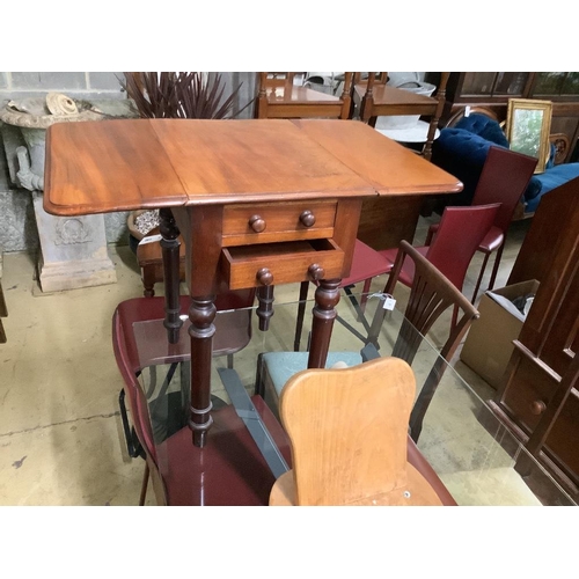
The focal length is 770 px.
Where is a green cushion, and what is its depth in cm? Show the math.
Position in the image: (300, 363)
Edge pixels: (268, 369), (360, 356)
Span in the image = sqrt((360 - 268)^2 + (369 - 356)^2) = 93 px
Real span ≈ 28.9 cm
Distance = focal length * real span / span in the image = 770 * 28.9 / 93 = 239.3 cm
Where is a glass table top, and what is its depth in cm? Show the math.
Position in the image: (446, 419)
Edge pixels: (133, 325), (571, 499)
Span in the image = sqrt((571 - 133)^2 + (499 - 325)^2) = 471 px
Real span ≈ 136.4 cm
Distance = focal length * real span / span in the image = 770 * 136.4 / 471 = 223.0 cm
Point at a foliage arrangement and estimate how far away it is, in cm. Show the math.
Position in the image: (180, 95)
Edge pixels: (121, 85), (250, 103)
Span in the image = sqrt((250 - 121)^2 + (103 - 85)^2) = 130 px
Real span ≈ 55.8 cm
Distance = focal length * real span / span in the image = 770 * 55.8 / 130 = 330.5 cm
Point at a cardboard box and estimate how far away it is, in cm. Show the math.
Position in the image: (496, 331)
Edge pixels: (478, 374), (514, 284)
Span in the image = sqrt((514 - 478)^2 + (374 - 284)^2) = 97 px
Real span ≈ 37.8 cm
Distance = focal length * real span / span in the image = 770 * 37.8 / 97 = 300.1 cm
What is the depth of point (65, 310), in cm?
328.5
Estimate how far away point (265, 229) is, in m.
1.99
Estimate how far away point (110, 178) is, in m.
1.87
